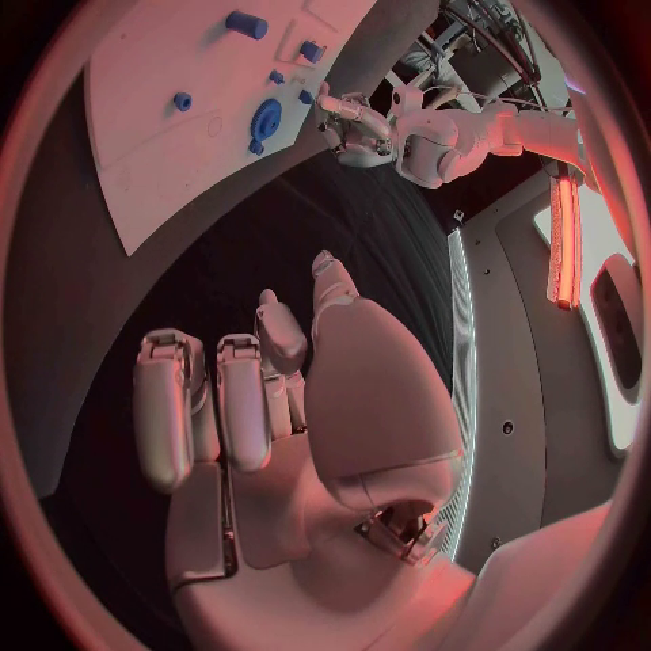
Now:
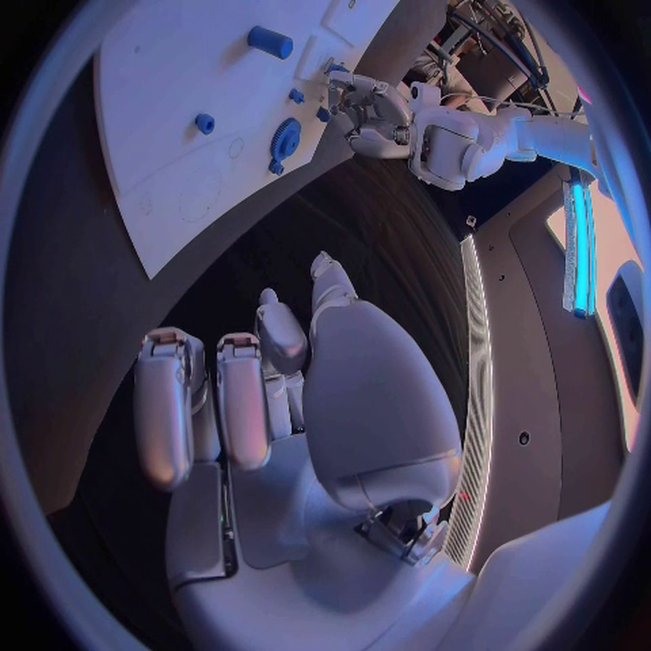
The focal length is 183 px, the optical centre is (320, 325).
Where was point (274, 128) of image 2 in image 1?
[254, 108]
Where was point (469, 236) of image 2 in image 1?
[457, 230]
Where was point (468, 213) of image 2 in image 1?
[456, 207]
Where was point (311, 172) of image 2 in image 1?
[294, 156]
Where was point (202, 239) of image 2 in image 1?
[181, 217]
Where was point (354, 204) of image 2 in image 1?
[341, 192]
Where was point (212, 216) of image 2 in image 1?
[190, 194]
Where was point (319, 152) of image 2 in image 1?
[302, 136]
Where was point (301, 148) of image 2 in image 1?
[282, 129]
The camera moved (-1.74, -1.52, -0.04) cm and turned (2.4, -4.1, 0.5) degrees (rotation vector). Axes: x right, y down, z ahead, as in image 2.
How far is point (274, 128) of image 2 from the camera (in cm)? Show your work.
Match in image 1: (254, 108)
Lens distortion: too large to triangulate
Depth ≈ 19.1 cm
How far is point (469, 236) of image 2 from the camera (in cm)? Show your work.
Match in image 1: (457, 230)
Lens distortion: too large to triangulate
Depth ≈ 246.7 cm
